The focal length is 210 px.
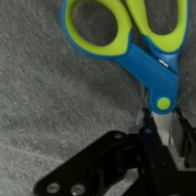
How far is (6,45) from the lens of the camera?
0.179 metres

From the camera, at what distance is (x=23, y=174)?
23.6 centimetres

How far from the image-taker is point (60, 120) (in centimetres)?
20.1

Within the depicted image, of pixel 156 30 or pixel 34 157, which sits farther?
pixel 34 157

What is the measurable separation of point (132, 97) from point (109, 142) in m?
0.076

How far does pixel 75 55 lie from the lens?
0.568 ft

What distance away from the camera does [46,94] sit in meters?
0.192

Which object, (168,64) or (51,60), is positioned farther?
(51,60)

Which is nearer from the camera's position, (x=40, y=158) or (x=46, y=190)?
(x=46, y=190)

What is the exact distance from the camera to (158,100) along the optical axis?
0.150 meters

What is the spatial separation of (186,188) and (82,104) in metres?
0.130

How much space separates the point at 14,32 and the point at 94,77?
0.071 meters

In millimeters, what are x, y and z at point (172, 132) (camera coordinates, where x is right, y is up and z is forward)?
(60, -28, 162)

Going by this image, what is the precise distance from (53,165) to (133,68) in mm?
141

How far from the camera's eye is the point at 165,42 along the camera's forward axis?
0.136 metres

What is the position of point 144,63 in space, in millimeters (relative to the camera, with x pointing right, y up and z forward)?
(32, 23, 139)

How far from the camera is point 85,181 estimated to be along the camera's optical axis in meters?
0.088
